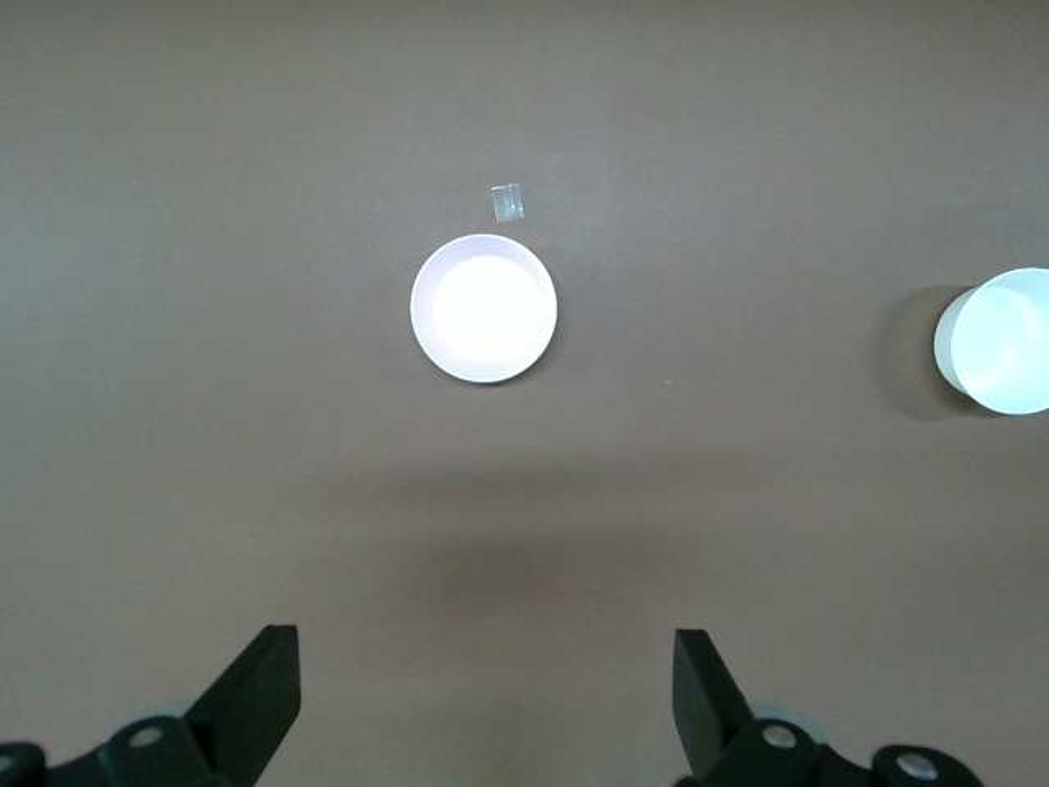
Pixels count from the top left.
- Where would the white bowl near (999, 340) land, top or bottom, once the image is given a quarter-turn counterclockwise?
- Top.
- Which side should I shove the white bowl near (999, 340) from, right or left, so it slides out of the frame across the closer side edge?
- Left.
